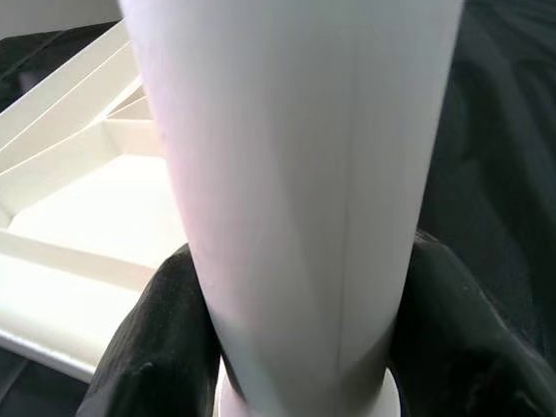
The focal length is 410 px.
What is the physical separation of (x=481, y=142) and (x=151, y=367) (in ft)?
0.94

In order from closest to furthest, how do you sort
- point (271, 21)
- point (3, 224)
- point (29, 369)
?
1. point (271, 21)
2. point (29, 369)
3. point (3, 224)

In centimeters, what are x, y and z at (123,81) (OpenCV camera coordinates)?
(-14.3, -11.7, 37.1)

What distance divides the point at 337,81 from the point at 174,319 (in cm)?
4.1

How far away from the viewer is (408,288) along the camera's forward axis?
0.216ft

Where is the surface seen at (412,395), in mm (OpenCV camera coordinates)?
(22, 30, 66)

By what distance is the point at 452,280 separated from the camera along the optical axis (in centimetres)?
6.4

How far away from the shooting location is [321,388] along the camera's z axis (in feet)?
0.22

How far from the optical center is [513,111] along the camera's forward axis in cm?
30.6

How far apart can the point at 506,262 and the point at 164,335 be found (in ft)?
0.67

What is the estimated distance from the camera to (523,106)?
12.14 inches

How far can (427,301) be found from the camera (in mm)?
62

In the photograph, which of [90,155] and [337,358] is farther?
[90,155]

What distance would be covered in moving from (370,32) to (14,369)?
22.4cm

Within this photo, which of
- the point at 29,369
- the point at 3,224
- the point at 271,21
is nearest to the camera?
the point at 271,21

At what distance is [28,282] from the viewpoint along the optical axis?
23.0cm

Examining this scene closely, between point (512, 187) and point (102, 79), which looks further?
point (102, 79)

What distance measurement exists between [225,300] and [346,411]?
3.2cm

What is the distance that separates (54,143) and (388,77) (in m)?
0.31

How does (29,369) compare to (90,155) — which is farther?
(90,155)

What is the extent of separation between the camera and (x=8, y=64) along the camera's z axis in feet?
1.62

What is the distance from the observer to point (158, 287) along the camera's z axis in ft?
0.22

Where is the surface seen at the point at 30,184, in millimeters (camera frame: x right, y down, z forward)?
(-174, -17, 278)
